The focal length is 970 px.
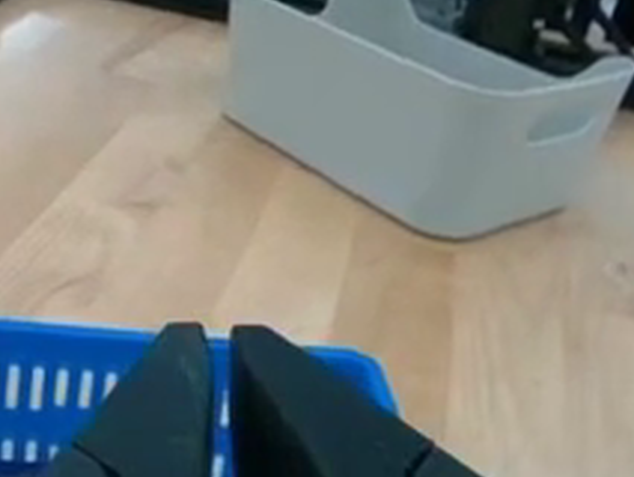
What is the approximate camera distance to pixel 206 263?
437 mm

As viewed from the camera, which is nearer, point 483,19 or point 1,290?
point 1,290

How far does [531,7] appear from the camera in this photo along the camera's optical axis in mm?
713

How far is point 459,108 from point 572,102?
0.07 metres

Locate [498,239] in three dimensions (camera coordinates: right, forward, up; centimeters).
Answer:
(9.0, 52.1, 0.0)

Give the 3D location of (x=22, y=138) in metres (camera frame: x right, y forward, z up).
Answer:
(-0.160, 0.505, 0.054)

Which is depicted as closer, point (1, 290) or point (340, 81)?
point (1, 290)

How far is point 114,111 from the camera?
56.3 centimetres

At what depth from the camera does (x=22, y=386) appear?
0.28 meters

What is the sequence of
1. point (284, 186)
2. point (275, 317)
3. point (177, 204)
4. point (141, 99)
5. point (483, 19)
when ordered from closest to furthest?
1. point (275, 317)
2. point (177, 204)
3. point (284, 186)
4. point (141, 99)
5. point (483, 19)

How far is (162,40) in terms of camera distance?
0.69 metres

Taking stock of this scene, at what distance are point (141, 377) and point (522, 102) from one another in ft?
1.31

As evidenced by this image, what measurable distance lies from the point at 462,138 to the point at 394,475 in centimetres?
40.8

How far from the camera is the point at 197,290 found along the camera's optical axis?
0.42m

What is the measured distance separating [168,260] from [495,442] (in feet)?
0.51

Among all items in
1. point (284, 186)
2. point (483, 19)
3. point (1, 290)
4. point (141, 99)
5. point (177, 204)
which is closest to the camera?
point (1, 290)

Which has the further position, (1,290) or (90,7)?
(90,7)

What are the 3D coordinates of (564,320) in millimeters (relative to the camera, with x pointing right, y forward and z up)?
(108, 465, -36)

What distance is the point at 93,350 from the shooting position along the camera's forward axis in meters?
0.28

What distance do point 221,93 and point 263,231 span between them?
17.4 centimetres

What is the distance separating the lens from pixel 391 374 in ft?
1.30

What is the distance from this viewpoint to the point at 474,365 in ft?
1.37

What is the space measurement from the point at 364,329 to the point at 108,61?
31.1cm
